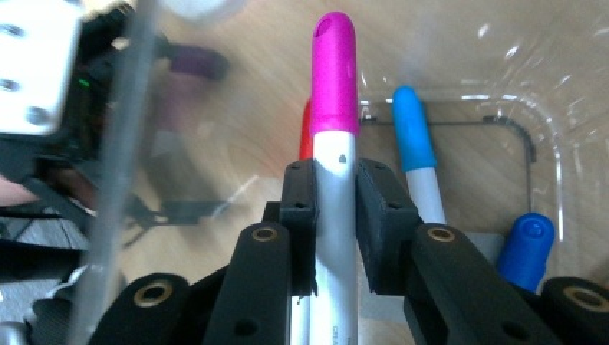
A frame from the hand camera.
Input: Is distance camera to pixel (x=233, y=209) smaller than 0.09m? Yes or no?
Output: no
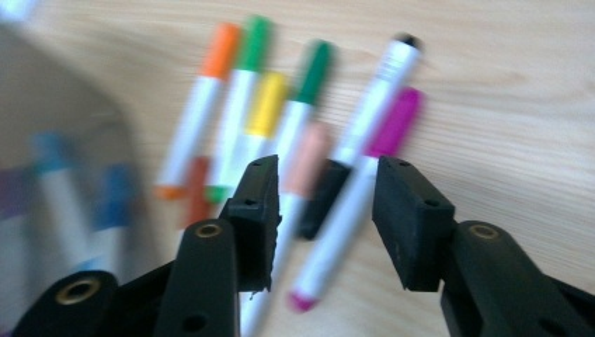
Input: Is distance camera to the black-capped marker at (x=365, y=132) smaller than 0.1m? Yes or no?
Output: no
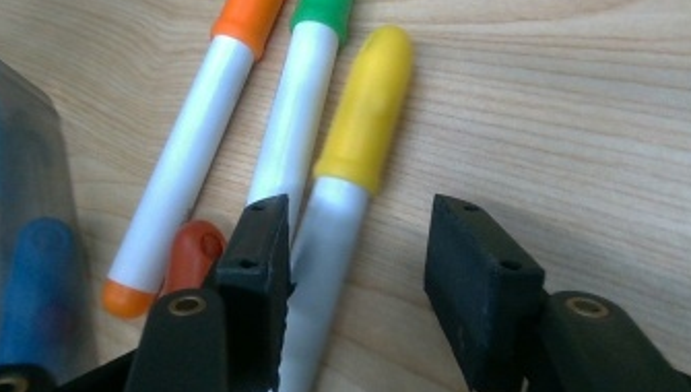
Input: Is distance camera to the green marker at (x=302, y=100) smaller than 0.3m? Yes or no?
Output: yes
